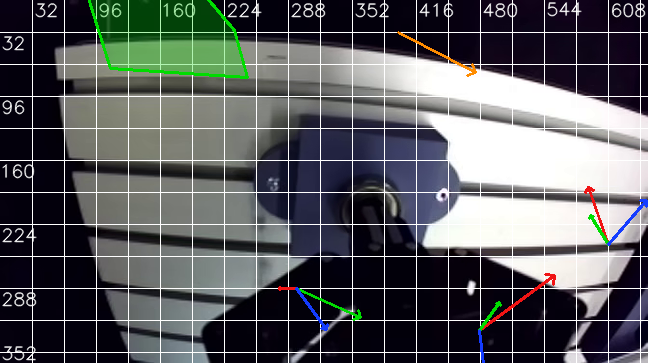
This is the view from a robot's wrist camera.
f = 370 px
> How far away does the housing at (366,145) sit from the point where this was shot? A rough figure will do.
about 18 cm
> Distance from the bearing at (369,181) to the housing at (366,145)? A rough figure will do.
about 2 cm
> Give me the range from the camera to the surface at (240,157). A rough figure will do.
about 20 cm
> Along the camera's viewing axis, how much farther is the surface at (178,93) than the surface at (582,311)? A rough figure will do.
about 9 cm
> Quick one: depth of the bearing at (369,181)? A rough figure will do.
about 18 cm
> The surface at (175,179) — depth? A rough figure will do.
about 21 cm
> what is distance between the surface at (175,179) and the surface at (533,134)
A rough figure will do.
about 22 cm
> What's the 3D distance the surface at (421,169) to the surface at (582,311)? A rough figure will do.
about 11 cm
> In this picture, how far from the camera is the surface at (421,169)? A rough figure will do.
about 18 cm
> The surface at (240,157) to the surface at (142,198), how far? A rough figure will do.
about 7 cm
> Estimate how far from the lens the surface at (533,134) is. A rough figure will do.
about 20 cm
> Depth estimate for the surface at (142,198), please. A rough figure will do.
about 21 cm
